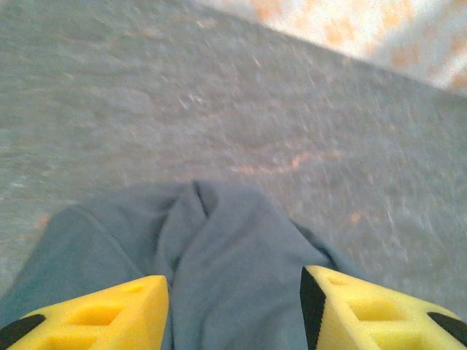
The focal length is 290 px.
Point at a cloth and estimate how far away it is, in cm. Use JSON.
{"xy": [230, 254], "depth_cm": 31.1}
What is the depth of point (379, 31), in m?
0.51
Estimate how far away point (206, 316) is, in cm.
27.9
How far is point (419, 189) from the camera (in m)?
0.45
